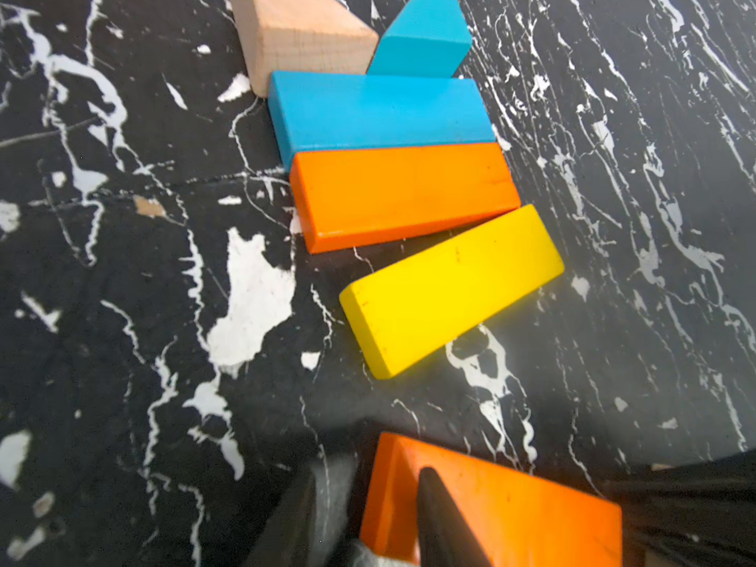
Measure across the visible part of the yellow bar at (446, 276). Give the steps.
Real size ≈ 2.9 cm
Opposite edges: (432, 247), (472, 327)
Apparent size = √((472 - 432)² + (327 - 247)²) = 89 px
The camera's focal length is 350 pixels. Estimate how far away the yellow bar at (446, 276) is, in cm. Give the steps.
Distance from the camera = focal length · real size / apparent size = 350 · 2.9 / 89 = 11.4 cm
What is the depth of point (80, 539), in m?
0.082
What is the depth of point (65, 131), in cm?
10.4
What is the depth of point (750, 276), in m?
0.219
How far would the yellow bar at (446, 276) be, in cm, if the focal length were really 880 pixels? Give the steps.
Distance from the camera = focal length · real size / apparent size = 880 · 2.9 / 89 = 28.7 cm
